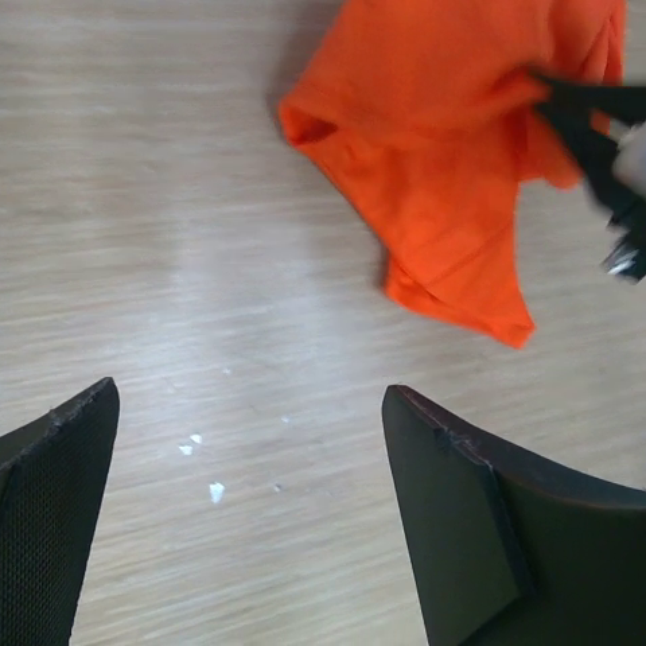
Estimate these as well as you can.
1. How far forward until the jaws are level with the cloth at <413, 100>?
About 7.5 inches along the axis.
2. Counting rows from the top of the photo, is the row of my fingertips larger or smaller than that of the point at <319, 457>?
The row number is smaller for the fingertips.
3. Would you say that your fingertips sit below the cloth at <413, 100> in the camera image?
Yes.
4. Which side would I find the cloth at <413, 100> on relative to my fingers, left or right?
Right, I think.
